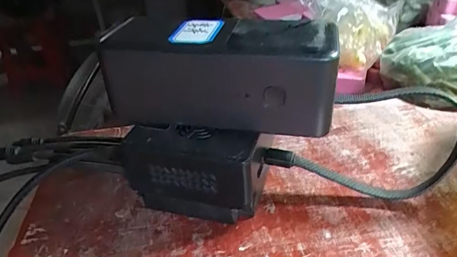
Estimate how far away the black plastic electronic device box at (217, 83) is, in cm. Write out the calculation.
Opposite edges: (101, 69), (337, 76)
Actual size ≈ 13.2 cm
Size in pixels = √((337 - 101)² + (76 - 69)²) = 236 px
Focal length ≈ 360 px
Depth = focal length × actual size / size in pixels = 360 × 13.2 / 236 = 20.1 cm
